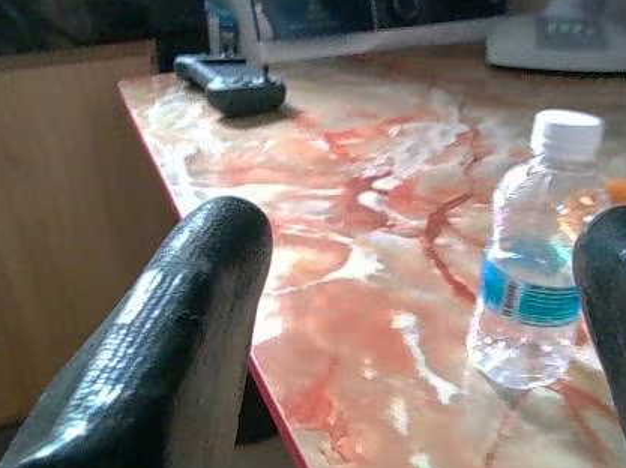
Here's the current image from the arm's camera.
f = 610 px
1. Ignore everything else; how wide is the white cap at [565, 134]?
Around 2.7 cm
